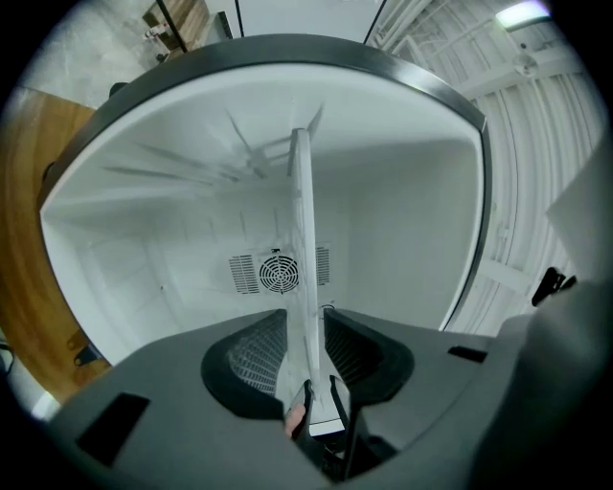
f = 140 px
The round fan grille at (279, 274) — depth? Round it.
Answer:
11 in
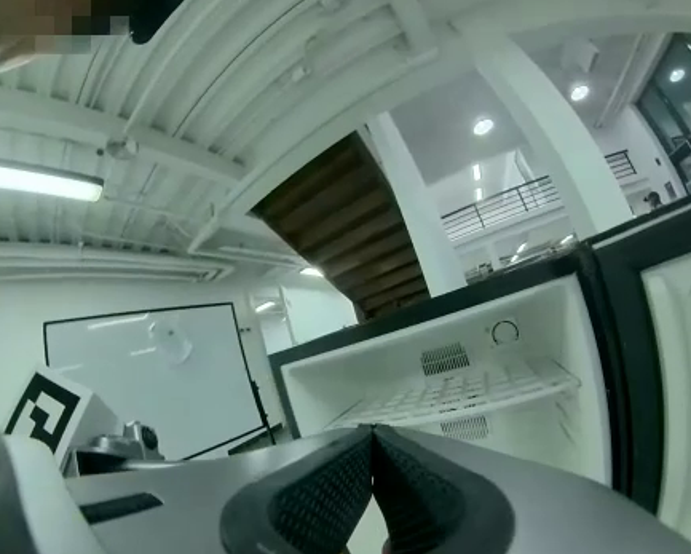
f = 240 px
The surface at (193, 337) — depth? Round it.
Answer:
55 in
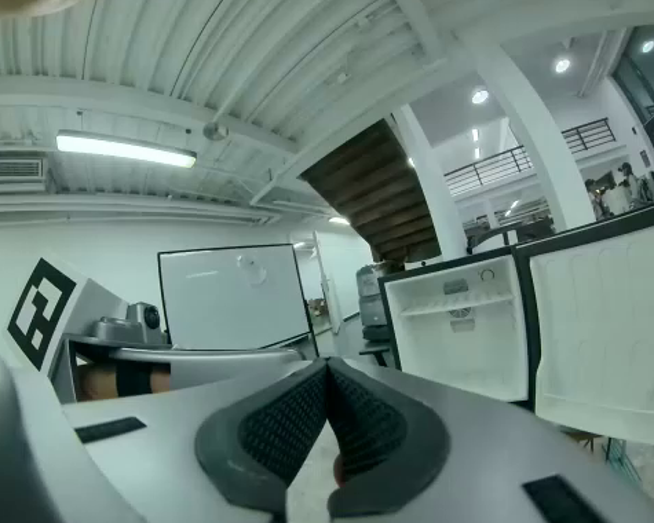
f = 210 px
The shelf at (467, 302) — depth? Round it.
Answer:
22 in
